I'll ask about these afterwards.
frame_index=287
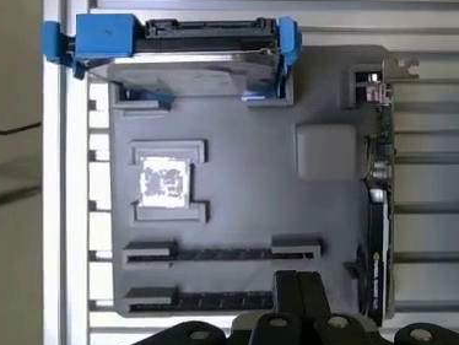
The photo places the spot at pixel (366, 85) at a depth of 31.3 centimeters.
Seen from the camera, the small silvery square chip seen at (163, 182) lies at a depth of 36.6 centimeters.
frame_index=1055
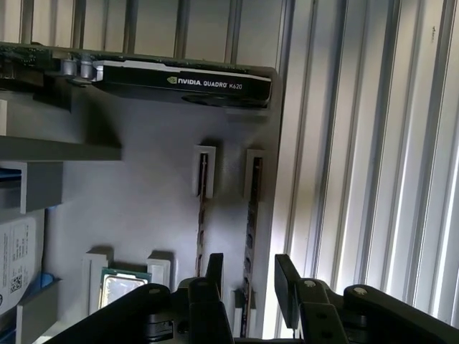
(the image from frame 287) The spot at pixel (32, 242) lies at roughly 123.3 centimeters from the camera.
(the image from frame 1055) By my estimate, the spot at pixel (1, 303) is 17.7 centimeters from the camera.
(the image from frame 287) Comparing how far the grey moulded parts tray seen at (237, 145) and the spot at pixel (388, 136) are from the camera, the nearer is the spot at pixel (388, 136).
